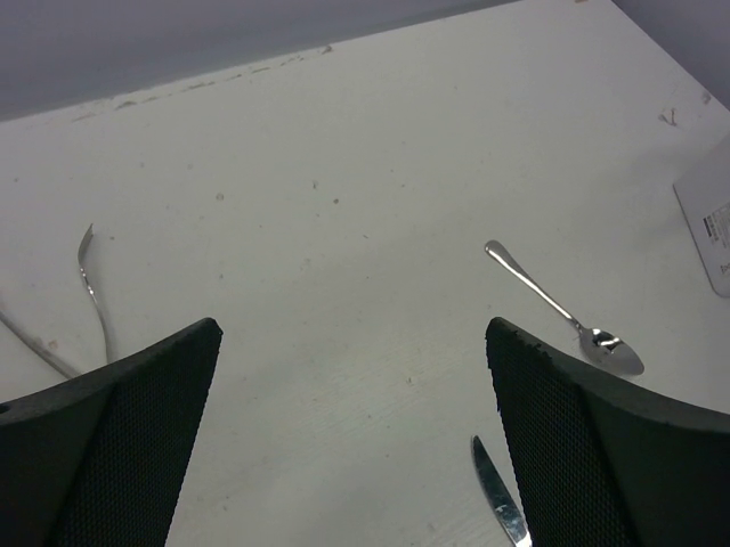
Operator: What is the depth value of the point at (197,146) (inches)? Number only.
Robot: 17.1
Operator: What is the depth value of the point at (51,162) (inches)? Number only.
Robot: 16.0
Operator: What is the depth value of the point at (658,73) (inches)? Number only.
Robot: 22.9
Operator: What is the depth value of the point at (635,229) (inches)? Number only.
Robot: 18.1
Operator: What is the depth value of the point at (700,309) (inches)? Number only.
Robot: 16.8
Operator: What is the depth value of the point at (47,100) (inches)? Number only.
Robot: 17.4
